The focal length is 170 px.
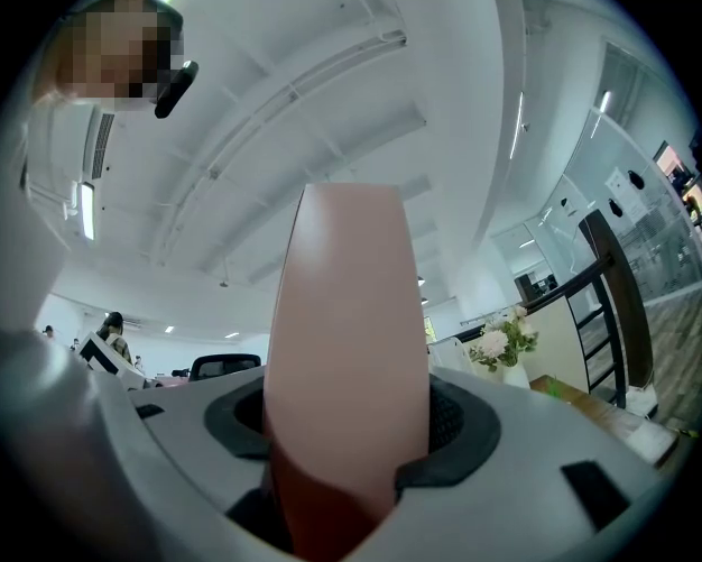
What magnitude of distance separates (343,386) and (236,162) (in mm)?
2703

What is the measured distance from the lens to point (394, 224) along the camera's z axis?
0.332 ft

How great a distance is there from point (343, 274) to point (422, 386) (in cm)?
6.7

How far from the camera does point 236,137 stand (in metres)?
1.28

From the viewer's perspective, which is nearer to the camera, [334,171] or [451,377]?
[451,377]

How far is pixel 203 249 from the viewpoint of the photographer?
287.1cm

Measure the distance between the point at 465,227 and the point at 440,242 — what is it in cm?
186.1

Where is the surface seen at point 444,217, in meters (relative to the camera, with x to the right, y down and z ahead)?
(1.950, -1.327, 3.134)

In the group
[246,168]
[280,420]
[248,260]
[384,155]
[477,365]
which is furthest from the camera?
[248,260]

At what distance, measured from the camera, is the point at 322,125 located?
168.6 cm

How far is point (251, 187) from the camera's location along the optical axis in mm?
2208

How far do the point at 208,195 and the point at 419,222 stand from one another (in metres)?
4.25

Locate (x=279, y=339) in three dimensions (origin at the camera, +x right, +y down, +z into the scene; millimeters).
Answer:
(-33, 27, 73)

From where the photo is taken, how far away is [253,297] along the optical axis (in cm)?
447.5

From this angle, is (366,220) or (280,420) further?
(366,220)

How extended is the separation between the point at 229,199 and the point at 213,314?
12.416ft

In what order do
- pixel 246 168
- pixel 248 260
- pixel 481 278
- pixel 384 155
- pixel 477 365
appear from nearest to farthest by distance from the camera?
pixel 477 365 → pixel 246 168 → pixel 384 155 → pixel 481 278 → pixel 248 260

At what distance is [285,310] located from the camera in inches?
3.11

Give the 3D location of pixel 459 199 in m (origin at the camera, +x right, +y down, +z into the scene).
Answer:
(1.661, -1.252, 2.185)

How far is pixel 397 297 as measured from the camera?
8.6 cm

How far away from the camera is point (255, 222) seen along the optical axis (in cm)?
279.2

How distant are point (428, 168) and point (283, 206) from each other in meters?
2.67

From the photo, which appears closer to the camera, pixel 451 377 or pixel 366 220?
pixel 451 377
